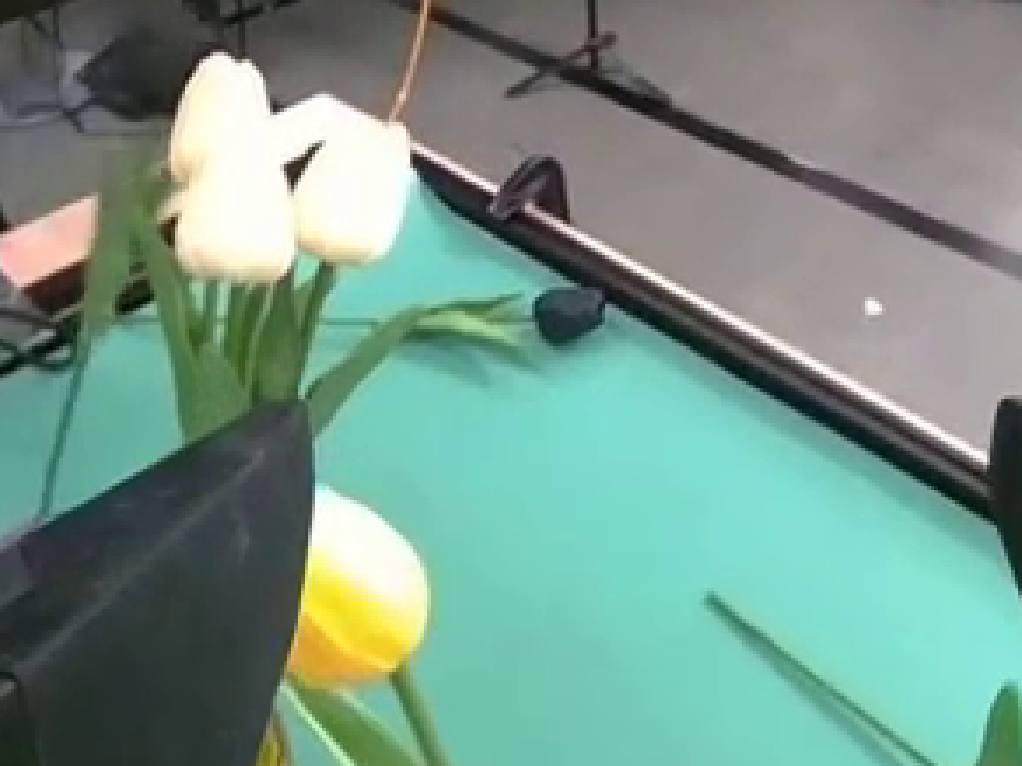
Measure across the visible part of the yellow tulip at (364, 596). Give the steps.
Actual size ~ 3.0 cm
Endpoints: (351, 682), (377, 520)
Size in pixels = sqrt((377 - 351)**2 + (682 - 520)**2) = 164 px
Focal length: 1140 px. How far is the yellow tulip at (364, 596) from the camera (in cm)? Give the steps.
Depth = focal length * actual size / size in pixels = 1140 * 3.0 / 164 = 20.9 cm
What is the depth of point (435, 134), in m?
2.734
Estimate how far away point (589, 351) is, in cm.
72.3
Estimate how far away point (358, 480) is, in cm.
64.9
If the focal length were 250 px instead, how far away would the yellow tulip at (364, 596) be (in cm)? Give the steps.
Depth = focal length * actual size / size in pixels = 250 * 3.0 / 164 = 4.6 cm
